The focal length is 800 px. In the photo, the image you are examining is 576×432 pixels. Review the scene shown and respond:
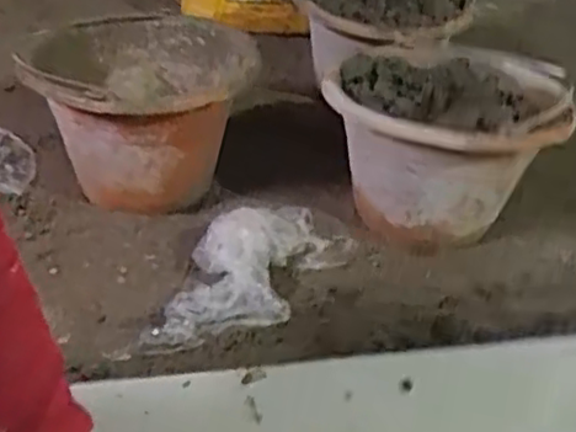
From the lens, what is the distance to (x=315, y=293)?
2.600ft

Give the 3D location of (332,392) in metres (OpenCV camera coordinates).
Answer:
(0.037, 0.145, 0.658)

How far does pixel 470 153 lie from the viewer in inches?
30.03

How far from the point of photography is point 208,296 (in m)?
0.764

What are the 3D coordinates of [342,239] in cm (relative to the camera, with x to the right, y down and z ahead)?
(6.0, 2.5, 87.2)

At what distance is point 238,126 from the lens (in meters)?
1.150

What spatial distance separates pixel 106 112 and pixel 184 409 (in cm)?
30.1

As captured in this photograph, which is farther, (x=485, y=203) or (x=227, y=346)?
(x=485, y=203)

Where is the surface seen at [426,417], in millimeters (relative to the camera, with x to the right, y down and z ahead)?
(112, 163, 650)

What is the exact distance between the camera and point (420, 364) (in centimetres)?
68.5

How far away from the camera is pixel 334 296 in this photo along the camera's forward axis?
2.587ft

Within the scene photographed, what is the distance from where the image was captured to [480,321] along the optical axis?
0.788 m

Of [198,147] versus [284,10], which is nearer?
[198,147]

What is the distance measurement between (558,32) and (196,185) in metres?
0.798

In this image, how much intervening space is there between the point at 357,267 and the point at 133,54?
0.393m

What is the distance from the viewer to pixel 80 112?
0.790 metres

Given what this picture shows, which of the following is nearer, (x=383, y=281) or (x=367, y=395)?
(x=367, y=395)

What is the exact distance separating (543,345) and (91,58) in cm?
59.0

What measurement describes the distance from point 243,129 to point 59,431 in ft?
2.524

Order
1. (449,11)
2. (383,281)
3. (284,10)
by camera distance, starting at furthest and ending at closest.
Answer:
(284,10) > (449,11) > (383,281)

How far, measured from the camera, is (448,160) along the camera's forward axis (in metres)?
0.773

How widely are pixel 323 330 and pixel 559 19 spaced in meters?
0.898

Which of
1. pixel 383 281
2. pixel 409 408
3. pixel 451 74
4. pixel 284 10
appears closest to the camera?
pixel 409 408
